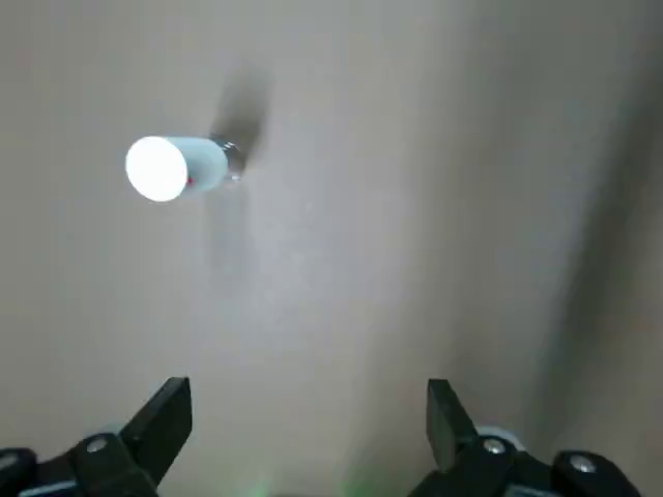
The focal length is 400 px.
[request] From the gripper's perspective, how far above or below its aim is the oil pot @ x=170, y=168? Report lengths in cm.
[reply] up 10.2 centimeters
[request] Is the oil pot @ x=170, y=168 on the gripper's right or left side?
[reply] left
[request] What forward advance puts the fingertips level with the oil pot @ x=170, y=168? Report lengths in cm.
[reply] 22.8 centimeters
